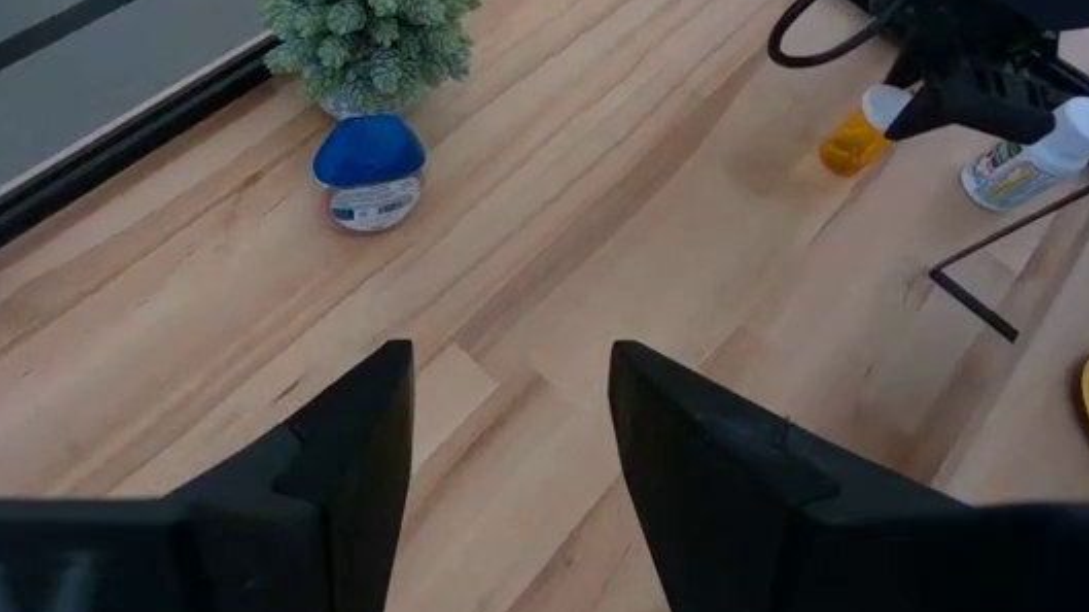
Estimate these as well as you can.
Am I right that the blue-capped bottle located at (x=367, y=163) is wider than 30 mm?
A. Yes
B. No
A
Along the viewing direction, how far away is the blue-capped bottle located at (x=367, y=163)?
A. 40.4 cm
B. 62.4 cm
A
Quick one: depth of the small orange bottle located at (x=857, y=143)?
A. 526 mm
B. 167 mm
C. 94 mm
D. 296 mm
A
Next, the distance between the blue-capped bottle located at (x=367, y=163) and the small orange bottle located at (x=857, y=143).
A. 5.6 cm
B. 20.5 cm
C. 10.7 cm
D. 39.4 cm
D
